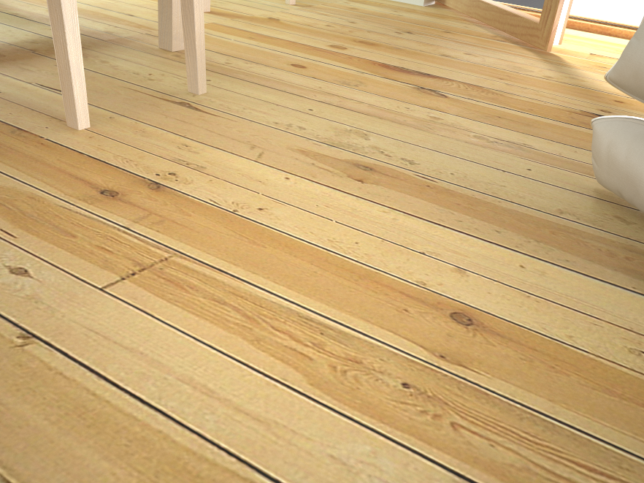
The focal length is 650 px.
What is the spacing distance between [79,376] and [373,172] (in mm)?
633

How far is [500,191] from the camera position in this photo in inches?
42.5

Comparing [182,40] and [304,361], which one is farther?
[182,40]

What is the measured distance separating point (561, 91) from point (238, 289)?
4.23 ft

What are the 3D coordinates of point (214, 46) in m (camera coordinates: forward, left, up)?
(1.77, 0.30, 0.54)

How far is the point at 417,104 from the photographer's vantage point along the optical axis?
1475 mm

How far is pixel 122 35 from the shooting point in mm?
1777

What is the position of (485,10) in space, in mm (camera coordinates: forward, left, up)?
(2457, -627, 886)

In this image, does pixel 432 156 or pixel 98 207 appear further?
pixel 432 156

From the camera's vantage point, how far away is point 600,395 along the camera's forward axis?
0.65 metres

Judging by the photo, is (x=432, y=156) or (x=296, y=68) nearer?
(x=432, y=156)

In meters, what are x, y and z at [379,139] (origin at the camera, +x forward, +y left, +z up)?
(1.24, -0.11, 0.20)

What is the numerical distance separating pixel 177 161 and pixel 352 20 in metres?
1.48

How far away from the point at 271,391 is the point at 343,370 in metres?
0.08

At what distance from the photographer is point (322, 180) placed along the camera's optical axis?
105 centimetres

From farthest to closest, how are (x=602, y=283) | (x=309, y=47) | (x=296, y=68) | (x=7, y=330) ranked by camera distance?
(x=309, y=47) > (x=296, y=68) > (x=602, y=283) > (x=7, y=330)

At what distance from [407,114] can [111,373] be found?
0.97 m

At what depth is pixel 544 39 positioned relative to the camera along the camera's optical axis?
6.89 feet

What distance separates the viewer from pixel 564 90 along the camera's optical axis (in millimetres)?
1719

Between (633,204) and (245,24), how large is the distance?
1442mm

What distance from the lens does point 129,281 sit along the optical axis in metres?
0.74

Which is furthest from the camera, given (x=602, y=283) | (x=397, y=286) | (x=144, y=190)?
(x=144, y=190)

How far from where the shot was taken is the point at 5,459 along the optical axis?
0.51 metres
